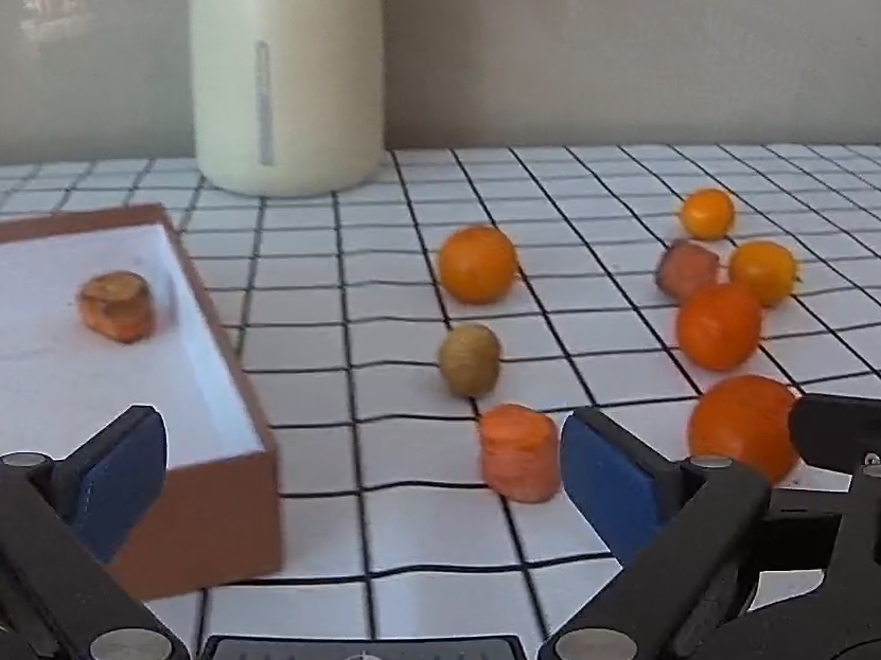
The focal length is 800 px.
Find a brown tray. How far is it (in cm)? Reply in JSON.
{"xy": [196, 542], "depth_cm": 20.2}
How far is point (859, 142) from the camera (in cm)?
67.8
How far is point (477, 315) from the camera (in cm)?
37.1
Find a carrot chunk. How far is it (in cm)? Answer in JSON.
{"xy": [516, 452], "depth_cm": 24.1}
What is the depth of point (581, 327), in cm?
35.8
